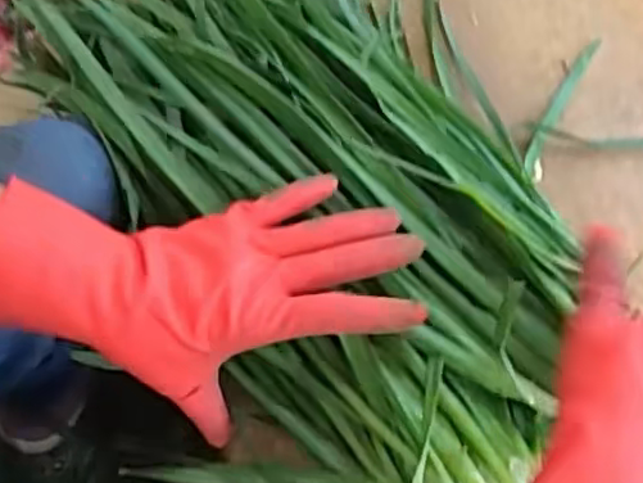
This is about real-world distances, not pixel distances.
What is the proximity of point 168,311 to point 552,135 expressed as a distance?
0.301 metres

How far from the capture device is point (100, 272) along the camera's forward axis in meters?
0.357

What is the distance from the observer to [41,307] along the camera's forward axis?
353 mm

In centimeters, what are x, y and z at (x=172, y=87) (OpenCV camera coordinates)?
(-8.6, -8.8, 45.6)

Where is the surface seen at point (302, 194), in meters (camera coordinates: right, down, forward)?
(-0.010, -0.024, 0.413)

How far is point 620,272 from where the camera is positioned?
352mm

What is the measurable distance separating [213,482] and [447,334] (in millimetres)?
145

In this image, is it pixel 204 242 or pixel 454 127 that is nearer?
pixel 204 242

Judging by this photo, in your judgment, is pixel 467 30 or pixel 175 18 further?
pixel 467 30

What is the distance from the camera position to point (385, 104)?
48.1 centimetres

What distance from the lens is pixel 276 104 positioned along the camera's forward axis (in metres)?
0.455

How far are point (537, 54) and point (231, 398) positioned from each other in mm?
325

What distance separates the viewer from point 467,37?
0.574 meters

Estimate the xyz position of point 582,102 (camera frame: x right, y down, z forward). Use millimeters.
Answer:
(178, -96, 565)

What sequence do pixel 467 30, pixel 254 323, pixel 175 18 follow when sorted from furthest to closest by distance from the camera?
pixel 467 30
pixel 175 18
pixel 254 323

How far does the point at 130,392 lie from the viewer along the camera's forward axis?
0.783 metres

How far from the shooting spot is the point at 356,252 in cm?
39.7

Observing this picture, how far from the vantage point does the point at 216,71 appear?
1.499 ft

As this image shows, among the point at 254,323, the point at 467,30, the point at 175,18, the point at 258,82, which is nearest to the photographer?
the point at 254,323

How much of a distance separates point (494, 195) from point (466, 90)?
13.7 cm

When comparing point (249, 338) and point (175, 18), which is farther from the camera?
point (175, 18)

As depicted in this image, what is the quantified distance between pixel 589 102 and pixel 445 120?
0.141 meters

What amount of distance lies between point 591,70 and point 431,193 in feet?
0.701
